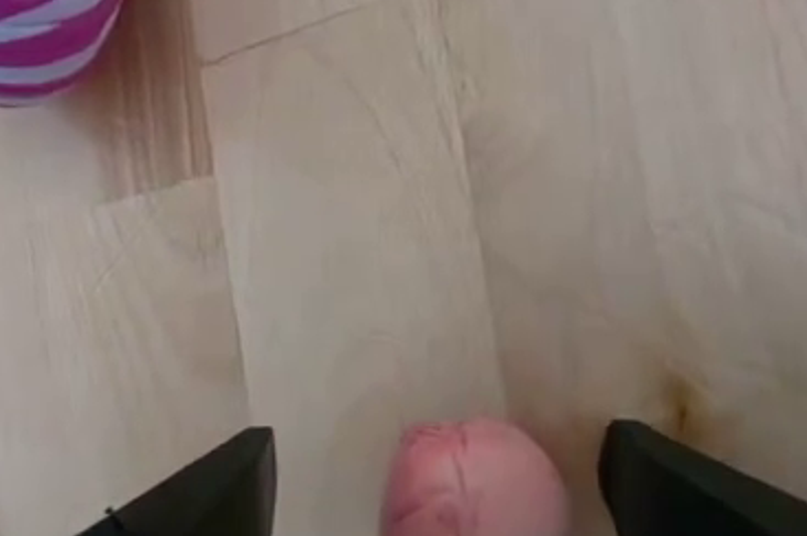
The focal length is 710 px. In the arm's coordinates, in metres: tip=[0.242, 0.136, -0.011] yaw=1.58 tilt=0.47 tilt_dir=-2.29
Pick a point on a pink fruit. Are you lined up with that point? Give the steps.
Pink fruit: at (469, 515)
Going straight down, the gripper lands at: (438, 452)
Error right in the picture ≈ 0.007 m
Error up in the picture ≈ -0.006 m
Picture right, in the arm's axes = (cos(yaw), sin(yaw)) = (cos(1.58), sin(1.58)) = (-0.009, 1.000)
Picture up, in the arm's axes = (-sin(yaw), cos(yaw)) = (-1.000, -0.009)
Move = error right × picture right + error up × picture up = 0.007 × (-0.009, 1.000) + (-0.006) × (-1.000, -0.009) = (0.006, 0.007) m
New position = tip + move = (0.242, 0.136) + (0.006, 0.007) = (0.248, 0.143) m
Length of the move = √(0.006² + 0.007²) = 0.009 m
Lined up (within 0.02 m)? 0.009 < 0.02, so yes
